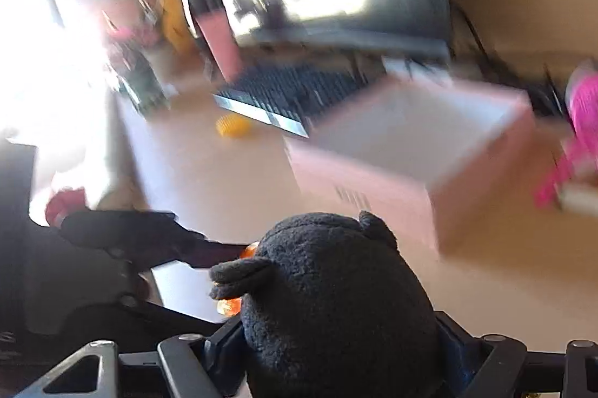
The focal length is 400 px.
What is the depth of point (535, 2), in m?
0.440
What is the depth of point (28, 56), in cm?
182.4
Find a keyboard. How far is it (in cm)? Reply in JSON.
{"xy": [288, 98], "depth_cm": 65.2}
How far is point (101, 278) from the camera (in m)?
0.171
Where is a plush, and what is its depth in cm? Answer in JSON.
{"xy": [339, 325], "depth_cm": 9.8}
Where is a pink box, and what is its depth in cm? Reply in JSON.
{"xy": [411, 152], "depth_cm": 47.8}
